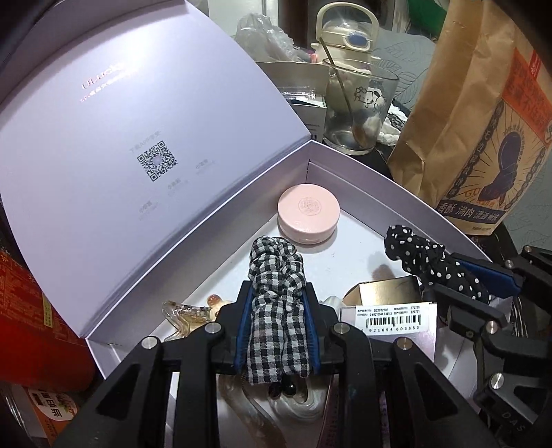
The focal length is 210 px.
> For the pink round compact, is its width over 2cm? (yes/no)
Yes
> Of the two, the box lid seen at (x=137, y=129) and the pink round compact, which is closest to the camera?
The box lid
> Please determine how far apart the black-and-white checked scrunchie seen at (x=276, y=349) and the box lid seen at (x=137, y=129) are. (Unit: cm)
14.2cm
> Work out how far the black-and-white checked scrunchie seen at (x=276, y=349) is from the camera's viewpoint. (Unit: cm)
8.7cm
